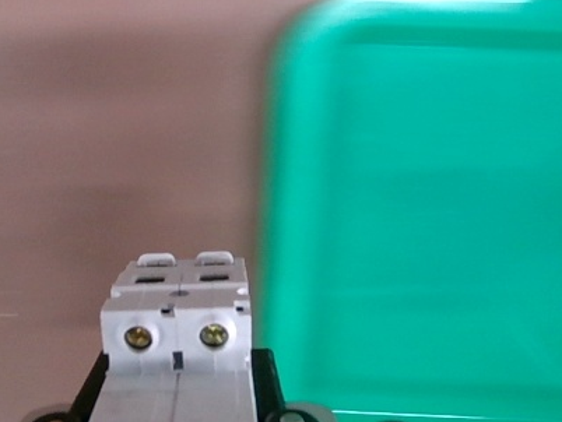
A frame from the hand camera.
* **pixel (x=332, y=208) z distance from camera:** 28.8 centimetres.
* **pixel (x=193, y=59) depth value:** 25.6 centimetres.
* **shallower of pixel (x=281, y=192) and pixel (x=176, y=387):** Pixel (x=176, y=387).
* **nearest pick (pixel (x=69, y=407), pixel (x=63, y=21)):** Pixel (x=69, y=407).
